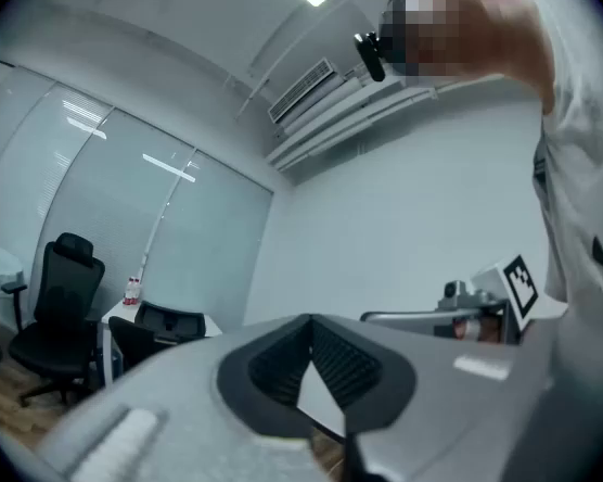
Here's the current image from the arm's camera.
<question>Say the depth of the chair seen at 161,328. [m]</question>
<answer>About 0.555 m</answer>
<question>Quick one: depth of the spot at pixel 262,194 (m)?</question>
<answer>About 2.103 m</answer>
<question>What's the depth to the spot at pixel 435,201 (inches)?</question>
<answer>About 38.6 in</answer>
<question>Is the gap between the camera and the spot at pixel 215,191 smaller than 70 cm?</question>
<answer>No</answer>
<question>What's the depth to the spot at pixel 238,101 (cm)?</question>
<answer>About 182.9 cm</answer>
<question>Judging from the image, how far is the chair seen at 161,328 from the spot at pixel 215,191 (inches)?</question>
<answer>About 59.4 in</answer>
